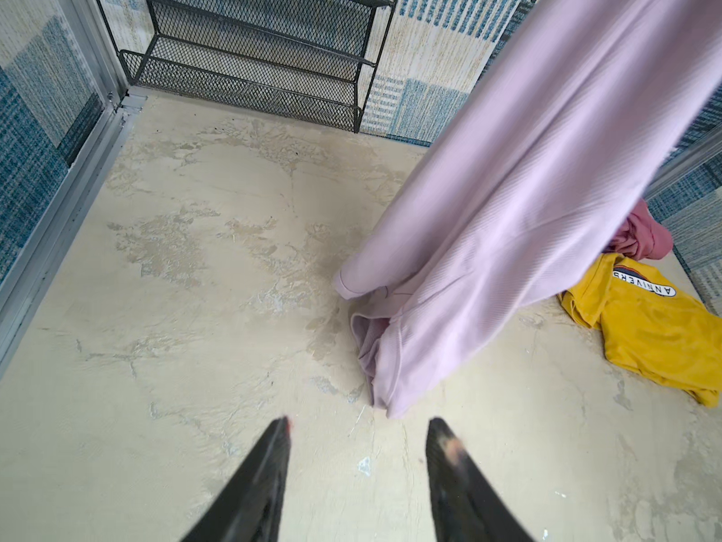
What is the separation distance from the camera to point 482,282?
25.1 cm

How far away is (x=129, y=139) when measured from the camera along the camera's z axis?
0.465 meters

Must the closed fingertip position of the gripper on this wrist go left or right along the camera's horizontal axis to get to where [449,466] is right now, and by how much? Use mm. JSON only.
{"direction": "right", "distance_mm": 23}

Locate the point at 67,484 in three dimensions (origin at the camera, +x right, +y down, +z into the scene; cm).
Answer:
(-26.9, 18.3, 28.0)

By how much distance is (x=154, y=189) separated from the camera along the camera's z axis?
1.432 ft

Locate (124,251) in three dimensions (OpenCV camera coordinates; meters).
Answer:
(-0.303, -0.024, 0.386)

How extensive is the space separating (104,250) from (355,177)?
37.9 cm

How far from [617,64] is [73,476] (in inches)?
20.17

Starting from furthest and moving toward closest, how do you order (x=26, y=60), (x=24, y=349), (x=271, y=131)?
1. (x=271, y=131)
2. (x=26, y=60)
3. (x=24, y=349)

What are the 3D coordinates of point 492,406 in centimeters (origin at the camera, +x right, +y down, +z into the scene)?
(17.7, 17.1, 41.6)

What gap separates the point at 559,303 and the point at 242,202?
551 millimetres

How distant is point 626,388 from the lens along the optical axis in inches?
19.08

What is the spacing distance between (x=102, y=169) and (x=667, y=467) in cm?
90.7

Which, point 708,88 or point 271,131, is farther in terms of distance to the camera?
point 271,131

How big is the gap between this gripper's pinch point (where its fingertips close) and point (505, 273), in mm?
193

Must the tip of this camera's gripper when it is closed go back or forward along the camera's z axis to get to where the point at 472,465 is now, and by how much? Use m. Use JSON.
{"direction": "back", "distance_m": 0.022}

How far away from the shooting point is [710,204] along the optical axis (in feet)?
2.230

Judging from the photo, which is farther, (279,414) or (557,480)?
(557,480)

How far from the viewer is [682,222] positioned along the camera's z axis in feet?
2.388

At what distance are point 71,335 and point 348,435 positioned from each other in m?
0.324

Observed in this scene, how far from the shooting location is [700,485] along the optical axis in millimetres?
442

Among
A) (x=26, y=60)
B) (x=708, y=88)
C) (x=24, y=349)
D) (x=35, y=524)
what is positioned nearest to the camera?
(x=708, y=88)

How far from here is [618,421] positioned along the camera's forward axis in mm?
456

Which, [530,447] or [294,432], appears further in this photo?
[530,447]

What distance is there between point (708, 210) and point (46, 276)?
1.204 meters

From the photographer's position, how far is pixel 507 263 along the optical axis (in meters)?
0.240

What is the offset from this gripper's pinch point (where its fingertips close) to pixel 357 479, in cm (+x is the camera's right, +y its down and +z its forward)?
(-0.3, 16.5, 24.4)
